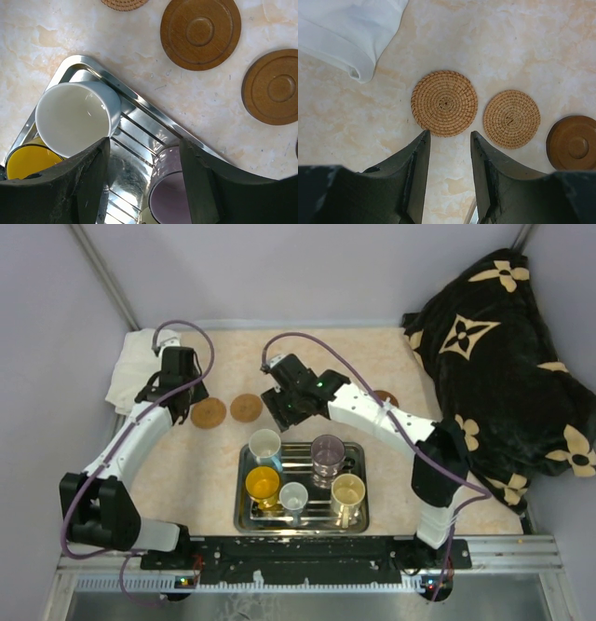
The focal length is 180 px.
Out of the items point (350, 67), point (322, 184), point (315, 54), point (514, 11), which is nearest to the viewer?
point (322, 184)

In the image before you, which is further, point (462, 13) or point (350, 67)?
point (462, 13)

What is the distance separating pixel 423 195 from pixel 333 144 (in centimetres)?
23.9

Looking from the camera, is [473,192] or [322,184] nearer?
[322,184]

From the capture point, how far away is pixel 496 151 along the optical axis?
0.102 metres

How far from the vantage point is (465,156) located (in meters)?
0.305

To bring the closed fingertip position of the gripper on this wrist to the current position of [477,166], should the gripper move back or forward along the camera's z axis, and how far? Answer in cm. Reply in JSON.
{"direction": "back", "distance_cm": 4.3}

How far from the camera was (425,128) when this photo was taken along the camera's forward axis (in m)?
0.292

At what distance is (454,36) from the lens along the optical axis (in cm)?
30.0

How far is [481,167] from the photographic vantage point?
0.092 meters

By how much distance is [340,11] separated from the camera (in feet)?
0.862

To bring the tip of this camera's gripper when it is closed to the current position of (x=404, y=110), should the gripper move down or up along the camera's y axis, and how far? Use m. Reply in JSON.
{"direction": "up", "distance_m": 0.022}

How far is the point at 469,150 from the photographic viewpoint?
1.002ft

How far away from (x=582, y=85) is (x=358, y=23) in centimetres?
38.4

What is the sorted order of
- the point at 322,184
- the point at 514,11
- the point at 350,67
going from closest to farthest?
the point at 322,184 < the point at 350,67 < the point at 514,11

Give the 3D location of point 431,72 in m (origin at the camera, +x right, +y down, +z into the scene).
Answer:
(-0.029, -0.065, 0.297)

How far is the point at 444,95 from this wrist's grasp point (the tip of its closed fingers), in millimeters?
154

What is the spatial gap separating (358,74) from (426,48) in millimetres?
114

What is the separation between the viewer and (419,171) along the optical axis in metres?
0.097

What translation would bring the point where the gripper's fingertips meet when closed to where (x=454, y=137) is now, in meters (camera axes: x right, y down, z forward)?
(0.007, 0.023, 0.153)

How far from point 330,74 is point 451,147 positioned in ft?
0.738

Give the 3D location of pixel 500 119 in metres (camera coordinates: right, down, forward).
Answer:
(0.086, 0.012, 0.305)

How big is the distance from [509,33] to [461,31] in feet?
0.269

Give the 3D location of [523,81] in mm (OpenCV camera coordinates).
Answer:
(128, -53, 312)

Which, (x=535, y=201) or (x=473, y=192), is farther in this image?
(x=473, y=192)

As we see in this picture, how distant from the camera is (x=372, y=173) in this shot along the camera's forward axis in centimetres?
6.9

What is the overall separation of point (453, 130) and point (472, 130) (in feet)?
0.106
